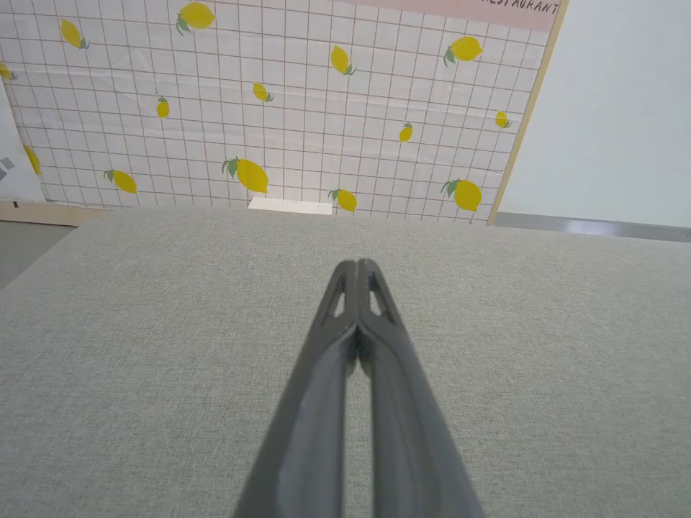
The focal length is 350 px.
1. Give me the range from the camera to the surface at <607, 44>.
36 in
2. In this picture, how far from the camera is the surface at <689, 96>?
39 in
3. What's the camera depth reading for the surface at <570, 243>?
18 in
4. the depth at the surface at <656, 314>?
13 in
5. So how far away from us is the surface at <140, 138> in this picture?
34 in
